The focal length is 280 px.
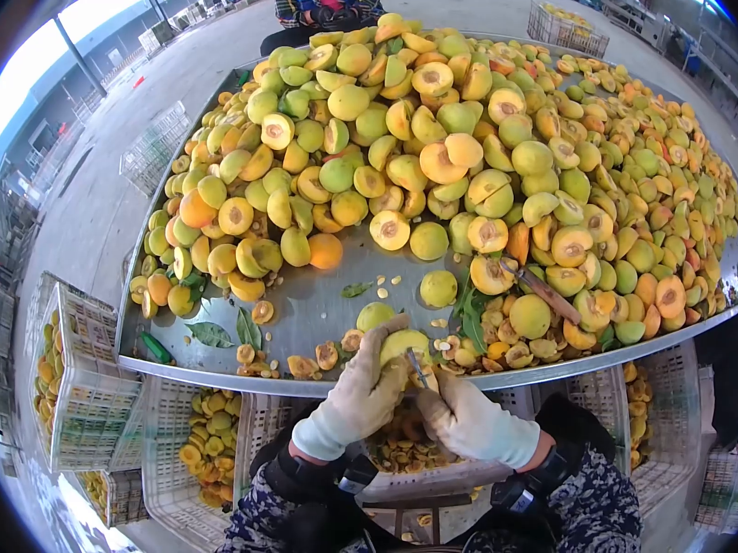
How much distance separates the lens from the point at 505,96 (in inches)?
13.06

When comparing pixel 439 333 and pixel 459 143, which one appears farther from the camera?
pixel 439 333

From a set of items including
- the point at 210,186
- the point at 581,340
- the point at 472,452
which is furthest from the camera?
the point at 210,186

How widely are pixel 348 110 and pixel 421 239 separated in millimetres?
233

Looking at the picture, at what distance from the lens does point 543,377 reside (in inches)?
11.81

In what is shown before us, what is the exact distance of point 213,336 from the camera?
0.439 m

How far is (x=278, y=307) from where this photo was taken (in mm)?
444

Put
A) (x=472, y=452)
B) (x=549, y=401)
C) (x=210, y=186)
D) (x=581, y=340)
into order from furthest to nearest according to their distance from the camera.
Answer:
(x=549, y=401) > (x=210, y=186) > (x=581, y=340) > (x=472, y=452)

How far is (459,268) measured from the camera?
42.6 centimetres

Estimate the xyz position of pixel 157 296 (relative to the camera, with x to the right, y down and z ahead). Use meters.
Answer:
(-0.421, 0.038, 0.448)

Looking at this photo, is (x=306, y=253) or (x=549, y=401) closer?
(x=306, y=253)

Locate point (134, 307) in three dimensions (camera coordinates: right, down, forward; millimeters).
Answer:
(-542, 69, 482)

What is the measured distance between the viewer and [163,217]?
1.693 feet

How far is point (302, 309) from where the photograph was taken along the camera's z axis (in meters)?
0.436

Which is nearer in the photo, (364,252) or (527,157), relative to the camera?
(527,157)

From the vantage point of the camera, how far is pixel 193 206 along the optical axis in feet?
1.309

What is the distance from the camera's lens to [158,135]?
3.684 feet

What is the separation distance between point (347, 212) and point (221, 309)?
0.279m

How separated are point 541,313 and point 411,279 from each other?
199 mm

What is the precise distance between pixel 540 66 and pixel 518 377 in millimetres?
881

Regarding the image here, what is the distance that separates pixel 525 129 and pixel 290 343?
1.604 feet

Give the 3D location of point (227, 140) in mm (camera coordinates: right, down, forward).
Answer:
(-256, -243, 420)

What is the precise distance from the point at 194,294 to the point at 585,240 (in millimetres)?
671
